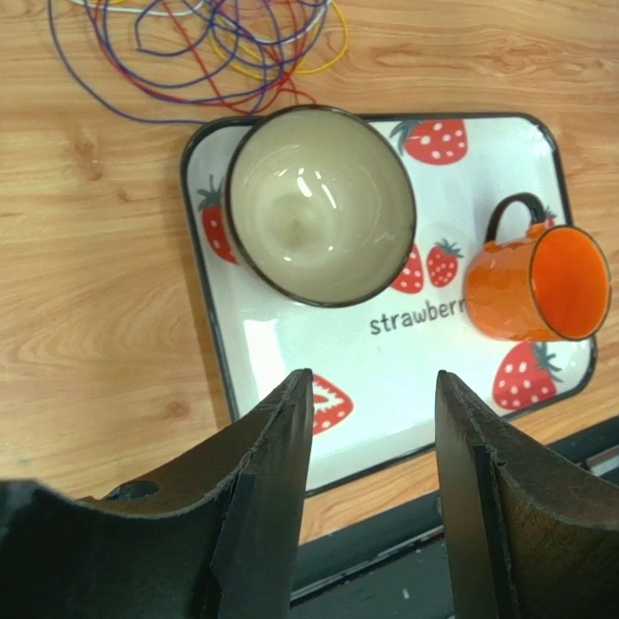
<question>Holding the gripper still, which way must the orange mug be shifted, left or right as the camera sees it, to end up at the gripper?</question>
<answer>Left.</answer>
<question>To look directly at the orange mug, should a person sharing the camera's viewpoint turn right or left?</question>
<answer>Right.</answer>
